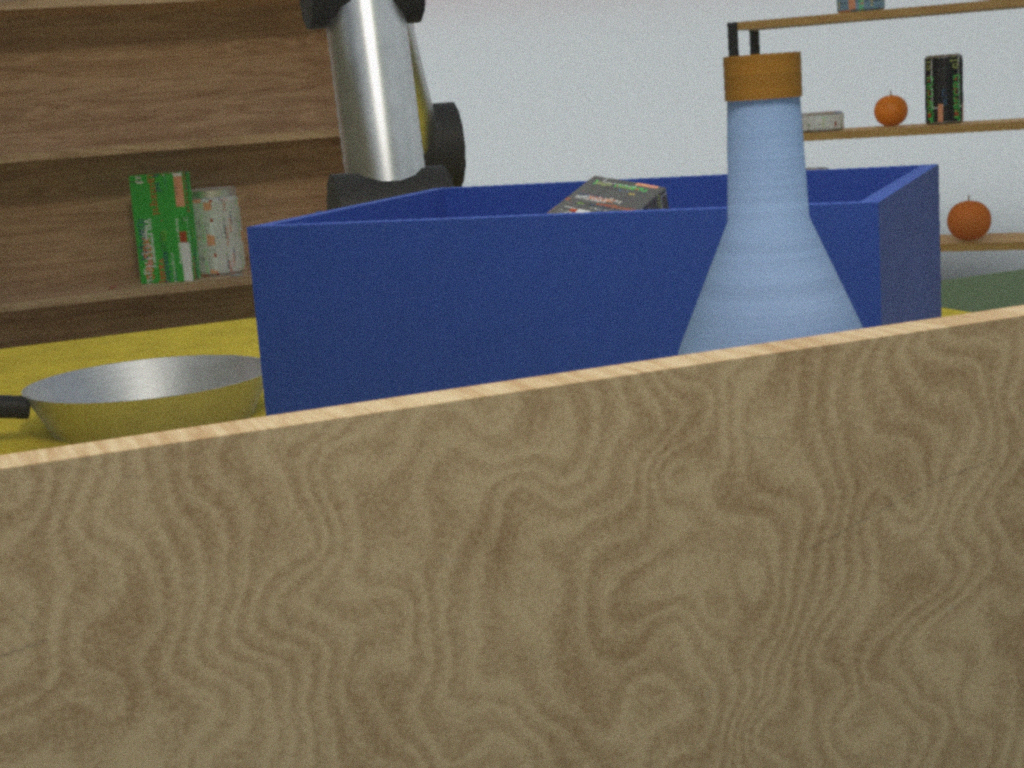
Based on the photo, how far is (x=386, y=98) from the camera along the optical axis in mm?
1353

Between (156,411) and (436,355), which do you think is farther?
(156,411)

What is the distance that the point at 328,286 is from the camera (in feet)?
3.187

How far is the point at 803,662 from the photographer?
569 millimetres

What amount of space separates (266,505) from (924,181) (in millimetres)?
677

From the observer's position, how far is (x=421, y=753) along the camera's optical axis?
515mm

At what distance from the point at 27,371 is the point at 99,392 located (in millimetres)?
342

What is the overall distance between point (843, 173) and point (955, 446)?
577mm

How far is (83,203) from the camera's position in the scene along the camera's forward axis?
255.7 centimetres

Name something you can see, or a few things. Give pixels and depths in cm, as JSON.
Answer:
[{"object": "pan", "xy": [137, 386], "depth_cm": 159.0}]

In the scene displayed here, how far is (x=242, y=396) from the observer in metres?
1.443

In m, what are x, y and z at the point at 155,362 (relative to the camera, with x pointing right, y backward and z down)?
(-0.374, -1.603, -0.023)

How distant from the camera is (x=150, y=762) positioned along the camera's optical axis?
47.9 centimetres

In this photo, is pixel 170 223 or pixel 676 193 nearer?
pixel 676 193

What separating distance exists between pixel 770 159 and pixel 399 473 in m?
0.199

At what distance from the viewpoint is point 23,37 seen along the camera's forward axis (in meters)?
2.484

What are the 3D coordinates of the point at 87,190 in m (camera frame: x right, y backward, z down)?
(-0.710, -2.557, -0.324)
